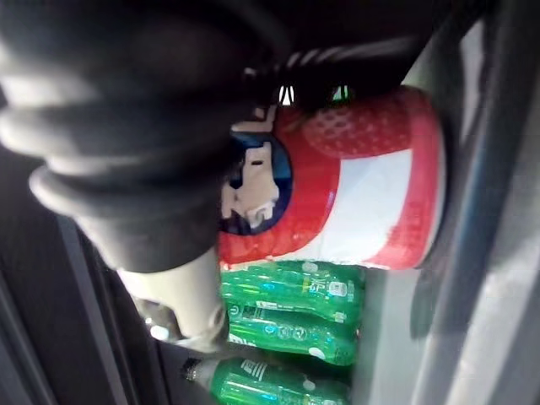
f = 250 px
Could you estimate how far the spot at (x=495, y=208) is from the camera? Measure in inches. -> Its depth is about 3 inches.
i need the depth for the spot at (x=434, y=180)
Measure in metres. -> 0.09 metres, roughly.
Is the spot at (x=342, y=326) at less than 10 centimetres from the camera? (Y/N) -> N.
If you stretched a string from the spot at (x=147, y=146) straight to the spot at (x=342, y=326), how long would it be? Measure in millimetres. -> ~283 millimetres
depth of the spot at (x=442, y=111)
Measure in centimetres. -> Looks like 9 centimetres.
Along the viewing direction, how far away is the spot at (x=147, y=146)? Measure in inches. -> Roughly 2 inches.
